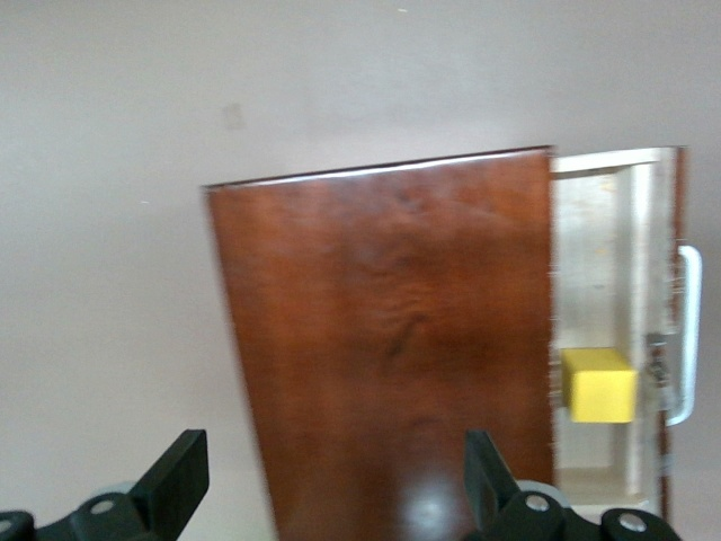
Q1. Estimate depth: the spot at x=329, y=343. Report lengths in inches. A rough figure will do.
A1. 14 in.

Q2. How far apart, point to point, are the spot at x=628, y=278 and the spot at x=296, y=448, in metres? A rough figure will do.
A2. About 0.31 m.

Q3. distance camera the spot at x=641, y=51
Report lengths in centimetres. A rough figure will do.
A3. It's 44 cm away.

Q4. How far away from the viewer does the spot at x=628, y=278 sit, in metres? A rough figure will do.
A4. Looks like 0.35 m.

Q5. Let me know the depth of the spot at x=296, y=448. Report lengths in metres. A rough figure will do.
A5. The spot at x=296, y=448 sits about 0.38 m away.

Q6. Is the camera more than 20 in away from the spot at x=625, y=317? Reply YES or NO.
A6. NO

